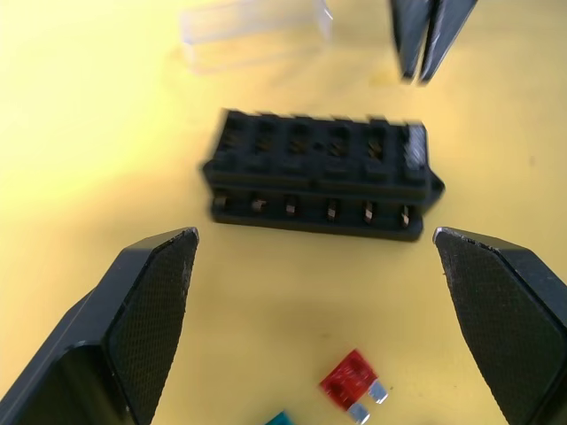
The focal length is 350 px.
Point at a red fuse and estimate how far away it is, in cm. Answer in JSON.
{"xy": [353, 378], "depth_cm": 12.9}
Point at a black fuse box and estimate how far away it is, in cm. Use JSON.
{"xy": [339, 176], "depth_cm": 14.4}
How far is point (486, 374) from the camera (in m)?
0.077
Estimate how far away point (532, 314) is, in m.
0.062
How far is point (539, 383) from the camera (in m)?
0.062
